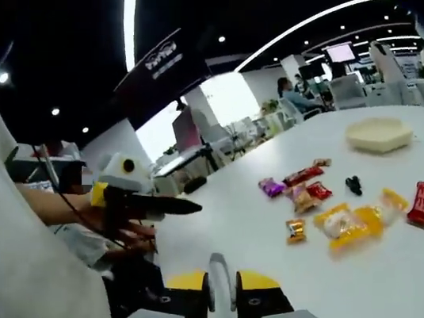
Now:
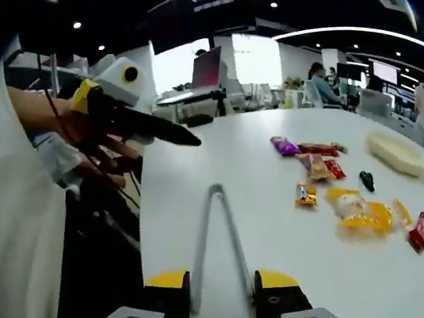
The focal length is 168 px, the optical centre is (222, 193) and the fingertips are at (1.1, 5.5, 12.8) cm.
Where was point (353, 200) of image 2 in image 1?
[338, 218]
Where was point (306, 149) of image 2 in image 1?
[290, 183]
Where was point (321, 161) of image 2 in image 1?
[304, 190]
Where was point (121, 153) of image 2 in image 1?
[141, 233]
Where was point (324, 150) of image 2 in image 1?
[307, 174]
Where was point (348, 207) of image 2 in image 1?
[334, 228]
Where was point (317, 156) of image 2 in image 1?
[300, 186]
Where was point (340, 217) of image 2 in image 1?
[331, 237]
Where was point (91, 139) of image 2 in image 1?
[112, 226]
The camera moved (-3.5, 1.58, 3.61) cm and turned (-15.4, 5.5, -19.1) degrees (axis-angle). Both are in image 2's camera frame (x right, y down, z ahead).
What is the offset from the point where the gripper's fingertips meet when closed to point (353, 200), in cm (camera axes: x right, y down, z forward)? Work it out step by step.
Match in image 1: (338, 218)
Lens distortion: too large to triangulate
Estimated depth ≈ 14.1 cm
Right of the camera ≈ 14.2 cm
Down from the camera ≈ 0.7 cm
From the fingertips = (right, down, depth) − fingertips = (14.2, 0.7, 14.1) − (1.1, 5.5, 12.8) = (13.1, -4.8, 1.3) cm
Between the fingers? no
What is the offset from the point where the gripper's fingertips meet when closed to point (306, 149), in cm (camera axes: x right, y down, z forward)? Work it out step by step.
Match in image 1: (290, 183)
Lens distortion: too large to triangulate
Estimated depth ≈ 27.4 cm
Right of the camera ≈ 15.3 cm
Down from the camera ≈ -8.2 cm
From the fingertips = (right, down, depth) − fingertips = (15.3, -8.2, 27.4) − (1.1, 5.5, 12.8) = (14.2, -13.7, 14.6) cm
Between the fingers? no
